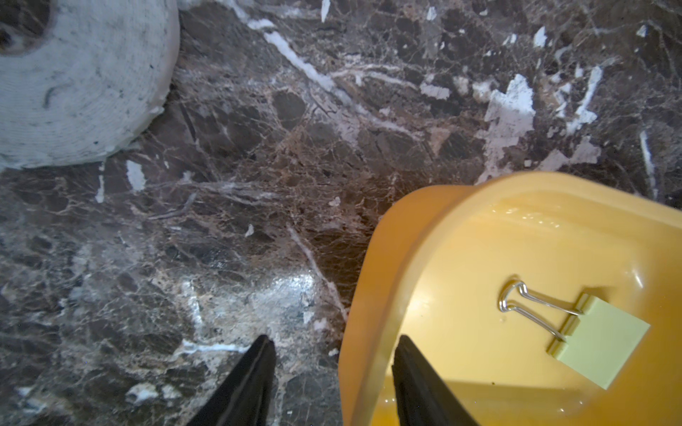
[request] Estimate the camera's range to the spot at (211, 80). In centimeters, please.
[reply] 11 cm or so.
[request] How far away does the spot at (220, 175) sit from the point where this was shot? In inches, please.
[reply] That's 5 in.
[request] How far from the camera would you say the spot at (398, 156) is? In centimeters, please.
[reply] The depth is 13 cm.
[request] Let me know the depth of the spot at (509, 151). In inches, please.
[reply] About 6 in from the camera.
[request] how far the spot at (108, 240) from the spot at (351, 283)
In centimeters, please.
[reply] 13 cm or so.
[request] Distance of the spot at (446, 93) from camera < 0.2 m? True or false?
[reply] true
